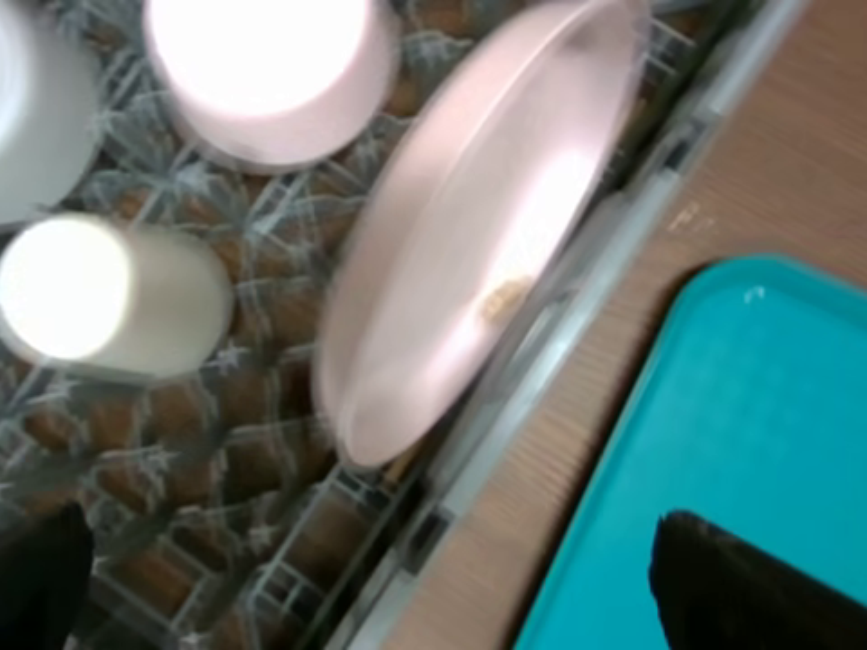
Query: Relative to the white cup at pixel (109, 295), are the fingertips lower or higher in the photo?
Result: Lower
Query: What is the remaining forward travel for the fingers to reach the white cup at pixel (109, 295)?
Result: 13.2 cm
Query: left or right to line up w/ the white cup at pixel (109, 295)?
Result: Left
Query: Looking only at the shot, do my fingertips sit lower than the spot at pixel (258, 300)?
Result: Yes
